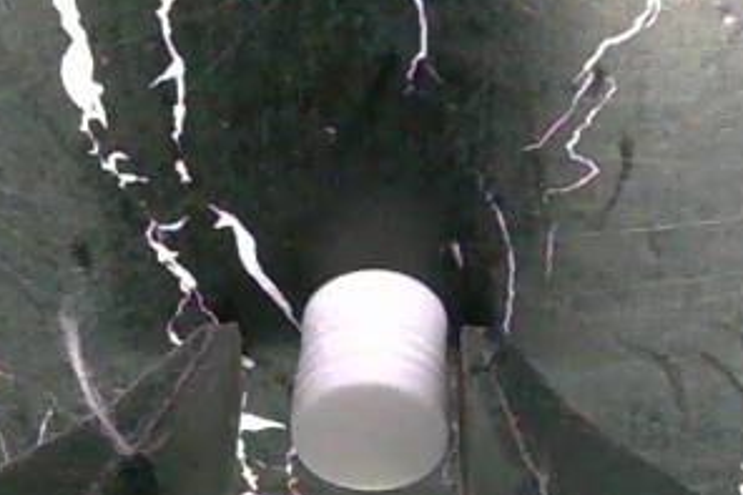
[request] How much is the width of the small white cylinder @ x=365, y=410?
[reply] 19 mm
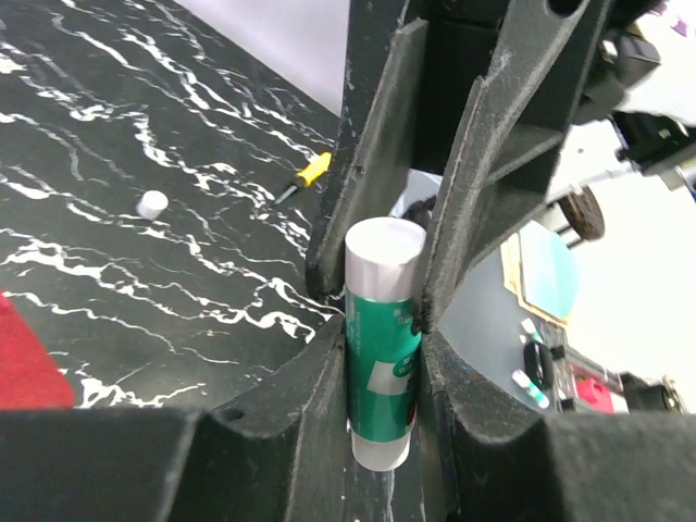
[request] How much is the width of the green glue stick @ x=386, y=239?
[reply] 18 mm
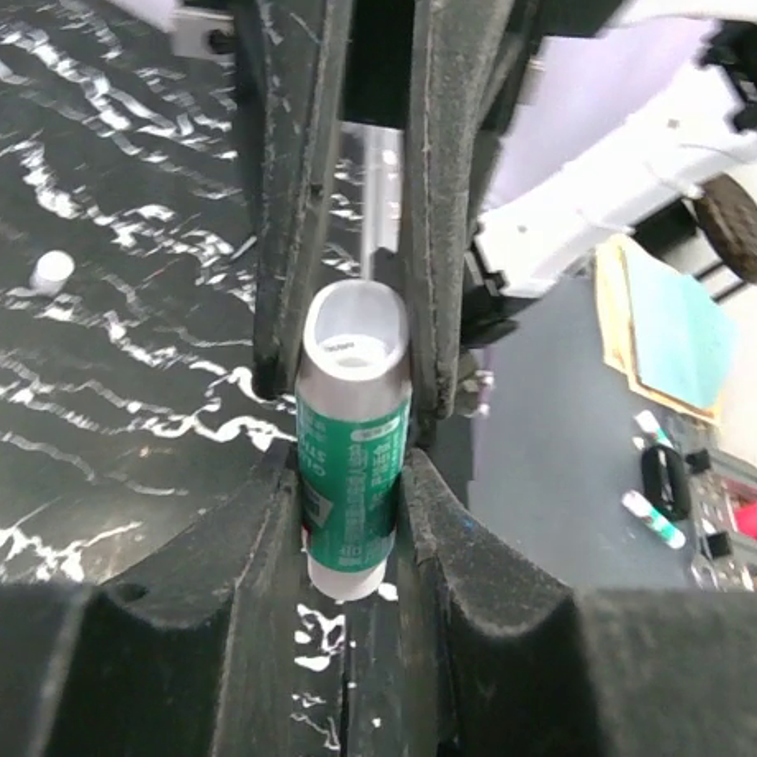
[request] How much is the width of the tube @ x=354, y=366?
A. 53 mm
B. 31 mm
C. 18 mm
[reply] C.
